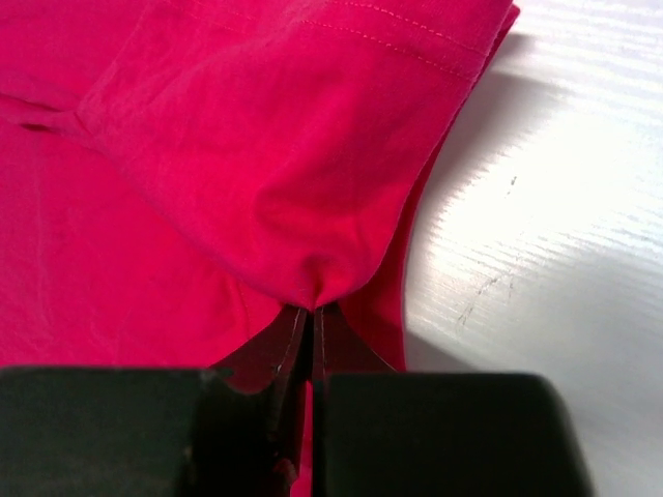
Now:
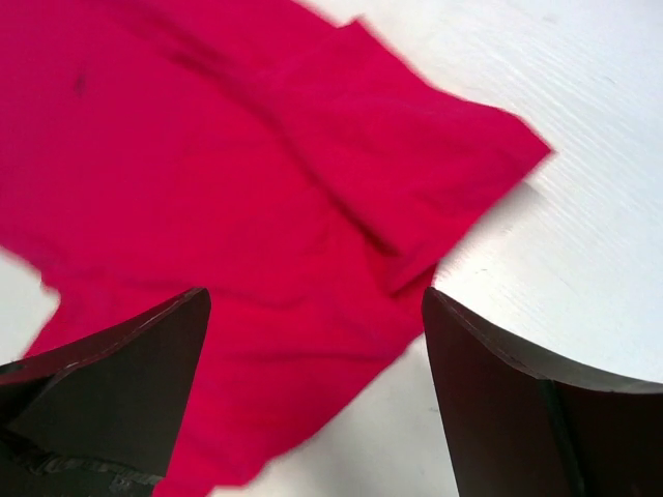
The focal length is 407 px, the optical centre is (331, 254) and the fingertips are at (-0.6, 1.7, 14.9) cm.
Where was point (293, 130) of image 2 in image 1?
[127, 168]
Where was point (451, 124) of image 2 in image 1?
[291, 44]
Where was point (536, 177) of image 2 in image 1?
[527, 55]
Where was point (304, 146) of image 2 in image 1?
[142, 185]
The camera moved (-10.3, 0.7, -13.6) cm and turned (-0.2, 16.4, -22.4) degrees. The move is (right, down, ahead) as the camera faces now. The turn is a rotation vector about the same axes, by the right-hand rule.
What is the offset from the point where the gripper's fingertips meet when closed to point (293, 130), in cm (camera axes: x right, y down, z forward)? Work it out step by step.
Same point in image 1: (127, 168)
Lens distortion: small
Without the rotation = (127, 168) rotated by (0.2, -16.4, 22.4) degrees = (19, 38)
Disparity in x = 19 − 293 = -274 px
Pixels from centre = 19 − 331 = -312 px
Depth = (focal length × move right − pixels from centre × move ahead) / disparity = (407 × (-10.3) − (-312) × (-13.6)) / (-274) = (-4192.1 − 4243.2) / (-274) = -8435.3 / (-274) = 30.8 cm
Right of the camera = (x − centre x) × depth / focal length = (293 − 331) × 30.8 / 407 = -2.9 cm
Down from the camera = (y − centre y) × depth / focal length = (130 − 254) × 30.8 / 407 = -9.4 cm
From the fingertips = (right, down, depth) − fingertips = (-2.9, -9.4, 30.8) − (-0.6, 1.7, 14.9) = (-2.3, -11.1, 15.9) cm
If I closed now, would that point be between the fingertips? no
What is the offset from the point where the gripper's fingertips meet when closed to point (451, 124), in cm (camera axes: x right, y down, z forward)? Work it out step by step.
Same point in image 1: (291, 44)
Lens distortion: small
Without the rotation = (291, 44) rotated by (0.2, -16.4, 22.4) degrees = (260, 11)
Disparity in x = 260 − 451 = -191 px
Pixels from centre = 260 − 331 = -71 px
Depth = (focal length × move right − pixels from centre × move ahead) / disparity = (407 × (-10.3) − (-71) × (-13.6)) / (-191) = (-4192.1 − 965.6) / (-191) = -5157.7 / (-191) = 27.0 cm
Right of the camera = (x − centre x) × depth / focal length = (451 − 331) × 27.0 / 407 = 8.0 cm
Down from the camera = (y − centre y) × depth / focal length = (124 − 254) × 27.0 / 407 = -8.6 cm
From the fingertips = (right, down, depth) − fingertips = (8.0, -8.6, 27.0) − (-0.6, 1.7, 14.9) = (8.6, -10.3, 12.1) cm
If I closed now, would that point be between the fingertips? no
